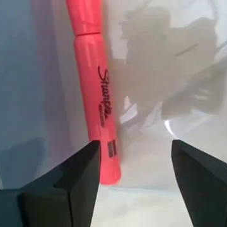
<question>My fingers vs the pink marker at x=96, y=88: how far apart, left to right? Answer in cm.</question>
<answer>2.3 centimeters to the left.</answer>
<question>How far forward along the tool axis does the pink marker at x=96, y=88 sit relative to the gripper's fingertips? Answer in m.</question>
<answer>Approx. 0.012 meters.</answer>
